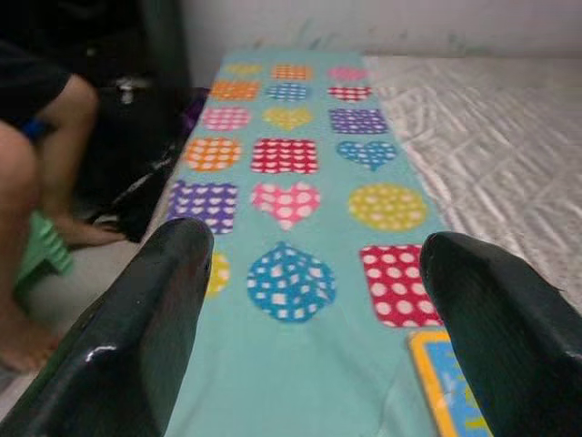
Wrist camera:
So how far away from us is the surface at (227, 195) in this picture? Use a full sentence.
The depth of the surface at (227, 195) is 668 millimetres.
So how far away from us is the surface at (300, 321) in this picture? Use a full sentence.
The depth of the surface at (300, 321) is 450 millimetres.
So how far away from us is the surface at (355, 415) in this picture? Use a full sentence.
The depth of the surface at (355, 415) is 356 millimetres.
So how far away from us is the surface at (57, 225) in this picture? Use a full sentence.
The depth of the surface at (57, 225) is 1014 millimetres.
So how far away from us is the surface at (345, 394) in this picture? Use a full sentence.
The depth of the surface at (345, 394) is 373 millimetres.
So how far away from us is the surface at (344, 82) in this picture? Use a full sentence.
The depth of the surface at (344, 82) is 1121 millimetres.
